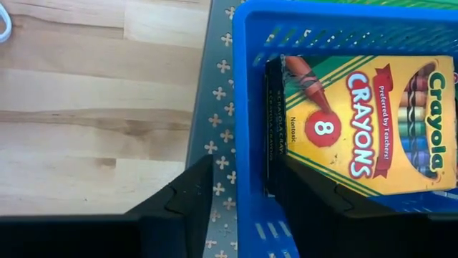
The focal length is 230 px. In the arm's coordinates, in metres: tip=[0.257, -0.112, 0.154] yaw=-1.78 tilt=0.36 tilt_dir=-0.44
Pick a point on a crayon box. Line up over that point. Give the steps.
Crayon box: pixel (361, 115)
Spot straight below the gripper: (241, 158)
Gap right in the picture ≈ 0.072 m
Gap up in the picture ≈ 0.027 m
Picture right, in the arm's axes = (cos(yaw), sin(yaw)) = (cos(-1.78), sin(-1.78)) = (-0.208, -0.978)
Picture up, in the arm's axes = (-sin(yaw), cos(yaw)) = (0.978, -0.208)
Move = gap right × picture right + gap up × picture up = 0.072 × (-0.208, -0.978) + 0.027 × (0.978, -0.208) = (0.011, -0.076) m
Goal = tip + move = (0.257, -0.112) + (0.011, -0.076) = (0.268, -0.188) m
Distance to move = √(0.011² + (-0.076)²) = 0.077 m
Lined up before moving (within 0.02 m)? 0.077 ≥ 0.02, so no
